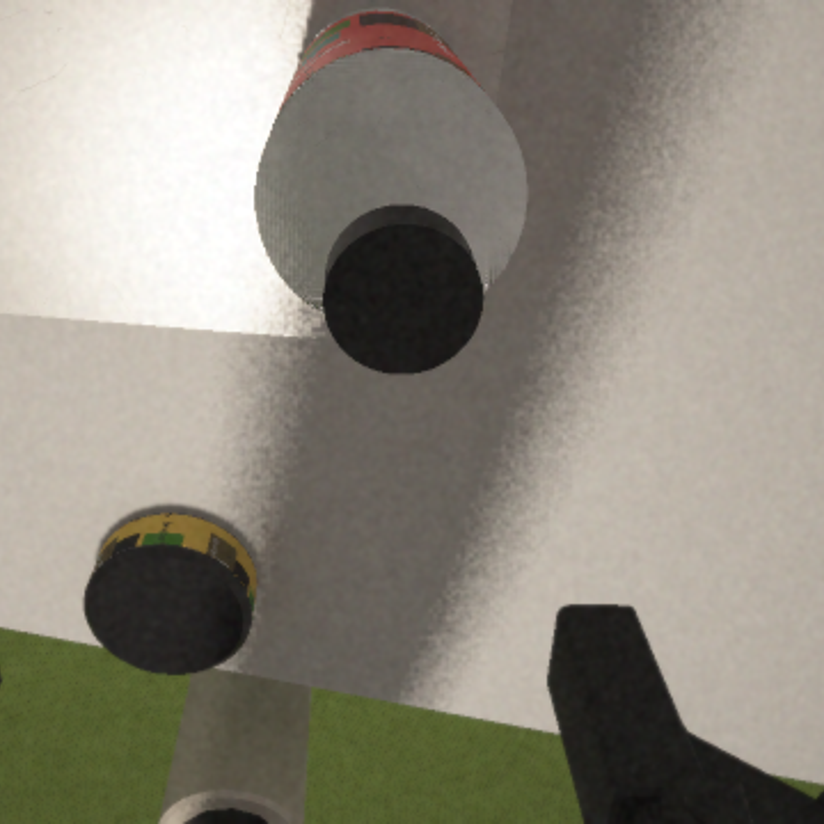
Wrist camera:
1. can u tell if pixel 106,195 is left or right of gripper
Use a full sentence.
Compared with the jaws, pixel 106,195 is off to the left.
2. Need the vertical delta between the gripper's pointing axis and pixel 273,175 in gripper coordinates. Use a full sentence.
The TCP, moving up or down in the tool frame to center on pixel 273,175, needs to go 2.1cm up.
3. Approach-axis distance from fingertips to the can at pixel 172,593, please. Use a full sentence.
Along the gripper's pointing direction, the can at pixel 172,593 lies ahead of the fingertips by 26.7cm.
